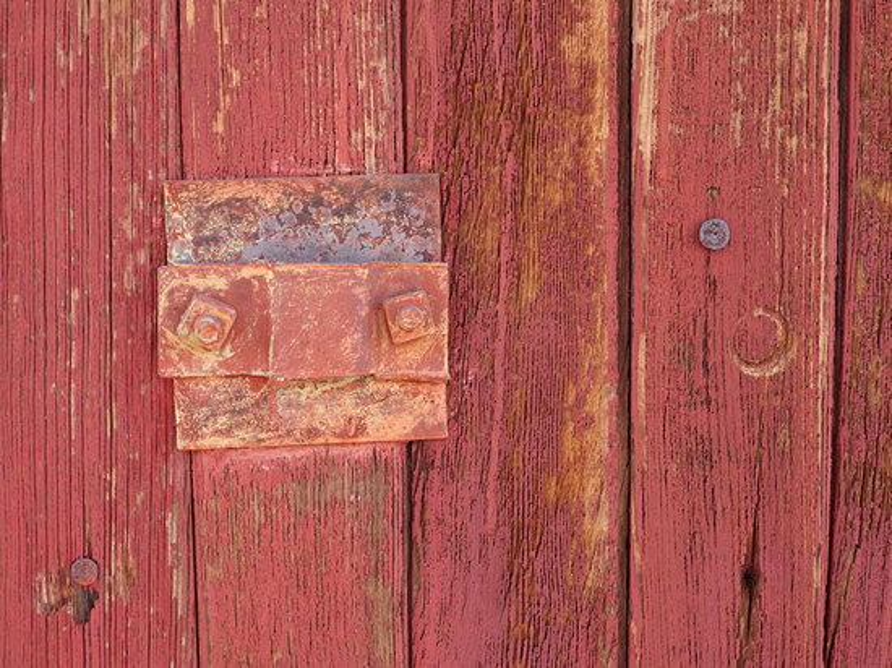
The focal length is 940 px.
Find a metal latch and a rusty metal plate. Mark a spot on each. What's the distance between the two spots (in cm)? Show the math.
Metal latch: pixel (305, 312), depth ≈ 32.7 cm
Rusty metal plate: pixel (302, 321), depth ≈ 32.8 cm
Difference across the image ≈ 0.4 cm
Depth difference = 32.8 − 32.7 = 0.1 cm
Distance = √(difference across the image² + depth difference²) = √(0.4² + 0.1²) = 0.4 cm
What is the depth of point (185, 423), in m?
0.339
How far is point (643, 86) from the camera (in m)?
0.359
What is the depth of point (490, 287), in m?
0.359
